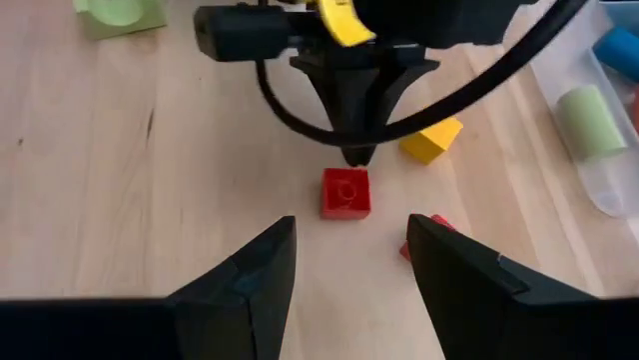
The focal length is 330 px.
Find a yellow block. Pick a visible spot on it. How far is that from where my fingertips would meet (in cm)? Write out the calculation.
Where the fingertips would meet: at (349, 235), depth ≈ 10.9 cm
Yellow block: at (426, 144), depth ≈ 24.9 cm
Ahead = object depth − fingertip depth = 24.9 − 10.9 = 14.0 cm
Right of the fingertips ≈ 7.3 cm
Down from the fingertips ≈ -4.6 cm
Straight-line distance = √(ahead² + right² + down²) = √(14.0² + 7.3² + (-4.6)²) = 16.4 cm
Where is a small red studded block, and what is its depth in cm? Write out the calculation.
Position in the image: (344, 181)
Opposite edges: (346, 169), (346, 219)
Apparent size = 219 − 169 = 50 px
True size ≈ 3.6 cm
Depth = focal length × true size / apparent size = 330 × 3.6 / 50 = 23.8 cm
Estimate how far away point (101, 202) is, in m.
0.225
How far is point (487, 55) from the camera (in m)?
0.320
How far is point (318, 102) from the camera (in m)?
0.277
